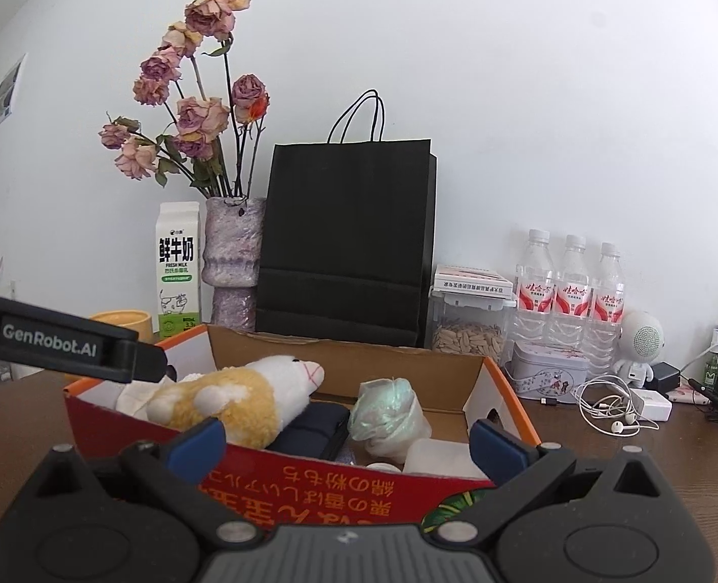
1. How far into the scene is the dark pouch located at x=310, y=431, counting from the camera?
About 0.263 m
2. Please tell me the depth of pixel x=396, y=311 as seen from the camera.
About 0.520 m
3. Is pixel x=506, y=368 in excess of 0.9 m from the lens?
Nope
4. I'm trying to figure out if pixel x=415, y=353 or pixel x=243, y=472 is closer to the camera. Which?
Pixel x=243, y=472
